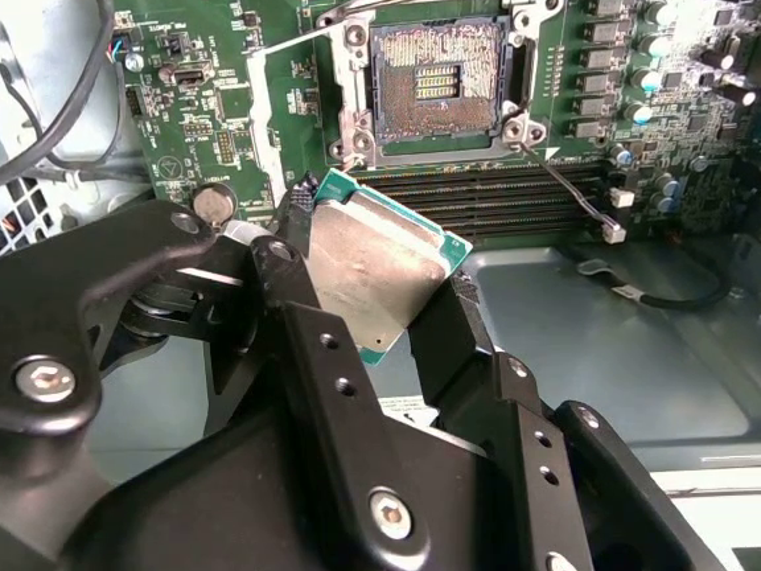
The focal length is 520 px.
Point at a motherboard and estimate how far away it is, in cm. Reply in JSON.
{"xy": [415, 83], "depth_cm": 23.2}
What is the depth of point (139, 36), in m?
0.23
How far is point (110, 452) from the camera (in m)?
0.20
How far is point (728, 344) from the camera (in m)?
0.21
